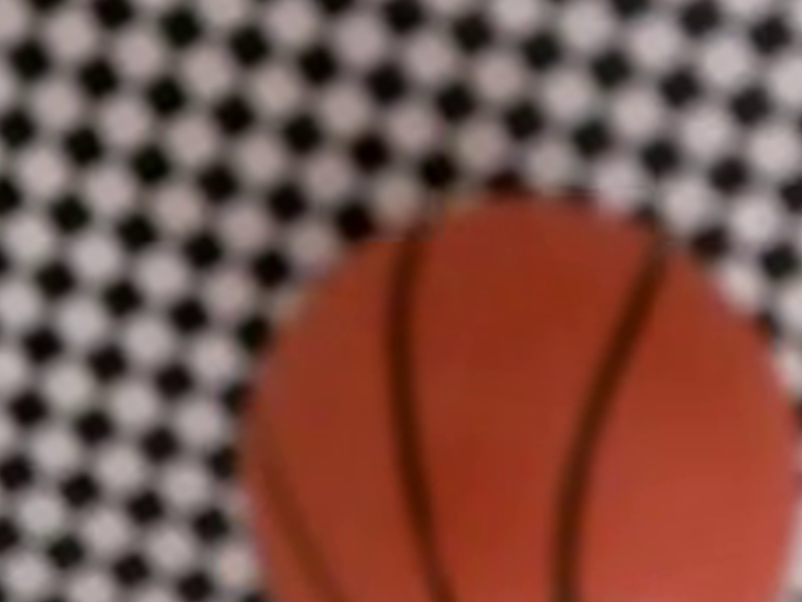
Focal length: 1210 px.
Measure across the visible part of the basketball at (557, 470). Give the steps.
Actual size: about 5.5 cm
Edges: (268, 575), (782, 390)
Size in the image = sqrt((782 - 268)^2 + (575 - 390)^2) = 546 px
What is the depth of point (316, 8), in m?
0.17
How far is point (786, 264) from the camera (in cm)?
17.1
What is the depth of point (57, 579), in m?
0.18
